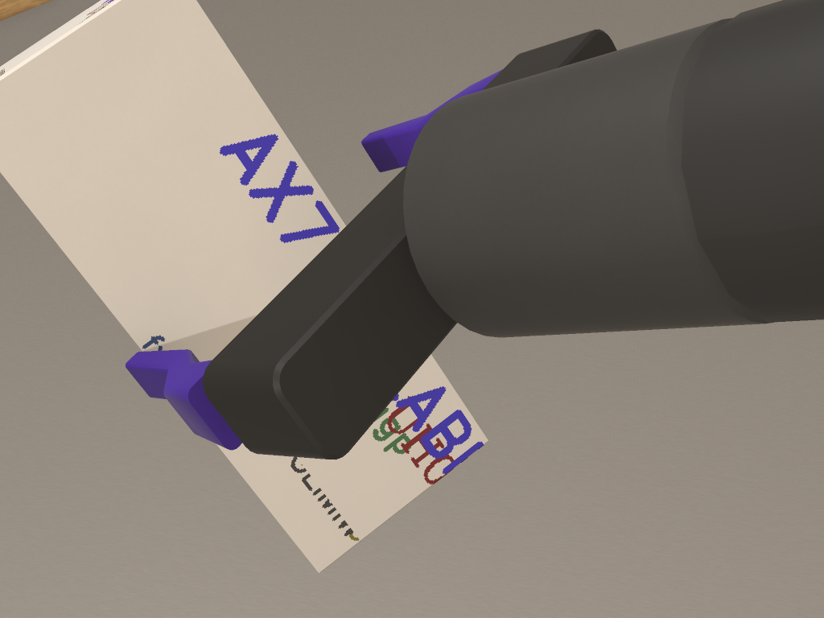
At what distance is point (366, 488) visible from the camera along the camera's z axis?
0.33 metres

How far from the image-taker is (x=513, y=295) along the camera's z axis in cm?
22.7

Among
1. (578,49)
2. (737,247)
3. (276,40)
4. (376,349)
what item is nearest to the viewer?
(737,247)

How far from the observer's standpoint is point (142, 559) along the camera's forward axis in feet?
4.74

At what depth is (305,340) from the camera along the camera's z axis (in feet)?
0.74

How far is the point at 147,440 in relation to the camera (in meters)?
1.62

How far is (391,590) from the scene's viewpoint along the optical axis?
1.40 metres

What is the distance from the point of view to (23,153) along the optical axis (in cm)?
27.8

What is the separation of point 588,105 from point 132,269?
5.61 inches

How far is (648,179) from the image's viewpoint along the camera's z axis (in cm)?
19.0

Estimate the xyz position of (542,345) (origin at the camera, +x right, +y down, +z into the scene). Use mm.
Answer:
(212, 59, 1779)

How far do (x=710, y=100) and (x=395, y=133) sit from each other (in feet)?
0.56

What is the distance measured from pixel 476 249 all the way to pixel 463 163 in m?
0.02

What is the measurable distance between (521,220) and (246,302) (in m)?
0.12

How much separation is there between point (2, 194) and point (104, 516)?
3.061 feet

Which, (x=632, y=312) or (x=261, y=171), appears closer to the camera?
(x=632, y=312)

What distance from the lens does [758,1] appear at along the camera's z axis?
9.474 ft

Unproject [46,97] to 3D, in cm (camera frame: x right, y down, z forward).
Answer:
(-9.2, -5.3, 27.7)

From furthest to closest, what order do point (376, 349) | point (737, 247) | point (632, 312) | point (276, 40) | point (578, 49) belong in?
point (276, 40)
point (578, 49)
point (376, 349)
point (632, 312)
point (737, 247)

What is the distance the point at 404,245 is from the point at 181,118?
0.272ft

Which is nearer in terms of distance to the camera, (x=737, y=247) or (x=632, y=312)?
(x=737, y=247)

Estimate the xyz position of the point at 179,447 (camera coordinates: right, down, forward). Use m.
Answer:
(-0.341, 0.203, 1.607)

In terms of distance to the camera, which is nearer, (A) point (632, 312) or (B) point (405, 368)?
(A) point (632, 312)
